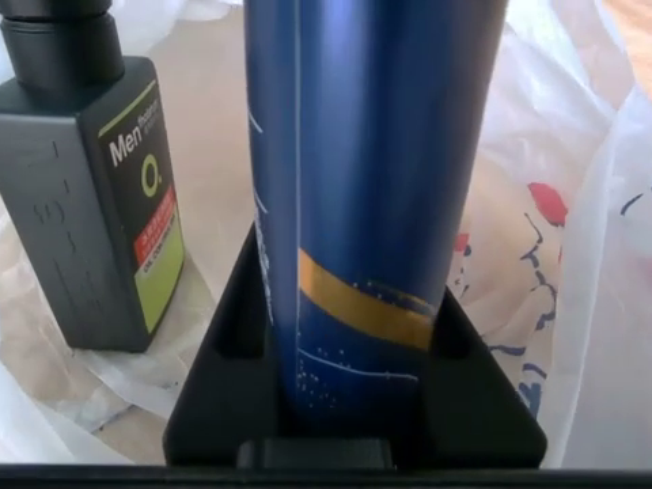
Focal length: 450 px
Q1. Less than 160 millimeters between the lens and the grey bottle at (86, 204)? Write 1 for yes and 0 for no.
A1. 1

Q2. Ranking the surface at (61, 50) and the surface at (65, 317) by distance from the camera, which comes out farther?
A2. surface at (65, 317)

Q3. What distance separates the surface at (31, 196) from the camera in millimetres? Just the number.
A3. 117

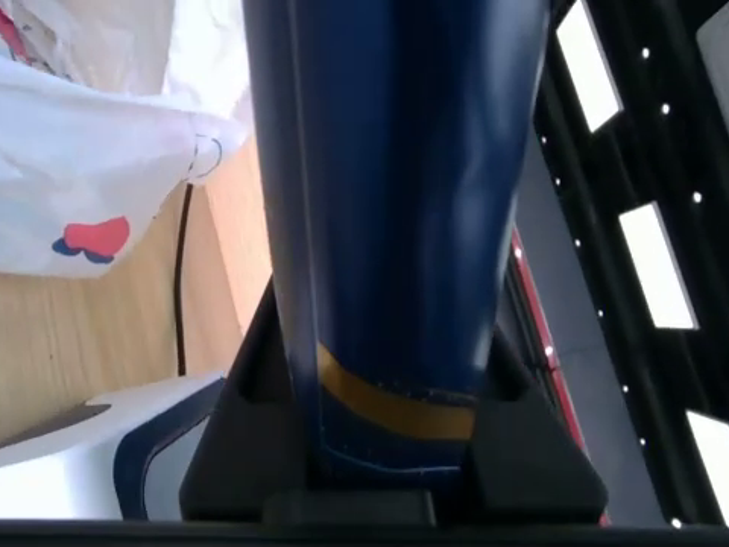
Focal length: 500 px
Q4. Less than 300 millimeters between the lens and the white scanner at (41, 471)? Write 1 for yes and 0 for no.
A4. 1

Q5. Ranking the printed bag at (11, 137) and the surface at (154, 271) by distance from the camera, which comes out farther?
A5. surface at (154, 271)

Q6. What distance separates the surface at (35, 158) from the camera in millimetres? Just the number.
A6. 148

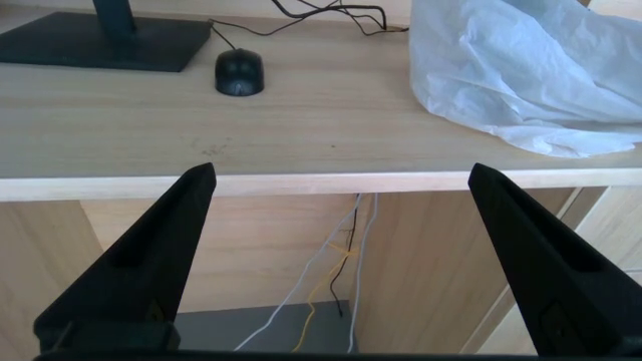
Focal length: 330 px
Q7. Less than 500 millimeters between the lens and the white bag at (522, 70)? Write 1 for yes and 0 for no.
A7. 1

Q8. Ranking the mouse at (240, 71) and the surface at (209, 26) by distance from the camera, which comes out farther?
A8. surface at (209, 26)

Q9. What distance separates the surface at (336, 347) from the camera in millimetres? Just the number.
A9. 1054

